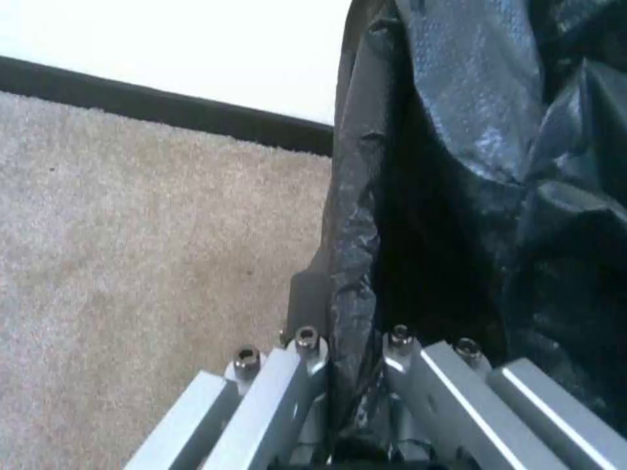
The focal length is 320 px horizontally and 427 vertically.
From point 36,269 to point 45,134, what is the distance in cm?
19.4

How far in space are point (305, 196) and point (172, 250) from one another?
0.229 meters

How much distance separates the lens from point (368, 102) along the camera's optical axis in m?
0.130

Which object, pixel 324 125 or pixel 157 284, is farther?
pixel 324 125

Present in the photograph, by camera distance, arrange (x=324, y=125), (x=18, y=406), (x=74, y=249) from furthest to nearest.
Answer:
1. (x=324, y=125)
2. (x=74, y=249)
3. (x=18, y=406)

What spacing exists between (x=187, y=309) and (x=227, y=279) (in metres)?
0.064

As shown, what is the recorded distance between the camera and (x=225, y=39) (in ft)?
1.539

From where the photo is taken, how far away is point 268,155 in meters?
0.589

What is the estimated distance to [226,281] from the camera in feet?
1.572

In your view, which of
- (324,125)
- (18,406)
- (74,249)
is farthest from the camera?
(324,125)

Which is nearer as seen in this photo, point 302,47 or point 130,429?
point 130,429

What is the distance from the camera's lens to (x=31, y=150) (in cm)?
50.6

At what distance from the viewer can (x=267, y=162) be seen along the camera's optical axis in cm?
58.4

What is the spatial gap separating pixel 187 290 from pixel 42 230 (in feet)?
0.726

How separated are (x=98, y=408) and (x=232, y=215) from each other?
10.44 inches

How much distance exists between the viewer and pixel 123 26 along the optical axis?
0.461 meters

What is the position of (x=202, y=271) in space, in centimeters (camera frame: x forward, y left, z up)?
(47.9, 16.3, -3.9)

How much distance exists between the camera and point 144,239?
0.482m

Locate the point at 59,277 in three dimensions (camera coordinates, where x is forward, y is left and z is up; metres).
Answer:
(0.437, 0.349, -0.042)

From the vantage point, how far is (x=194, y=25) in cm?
45.7

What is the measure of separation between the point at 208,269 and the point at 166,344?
9.8 centimetres

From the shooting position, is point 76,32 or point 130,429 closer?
point 130,429

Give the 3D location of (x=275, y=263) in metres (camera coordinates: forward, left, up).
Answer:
(0.507, 0.058, -0.031)
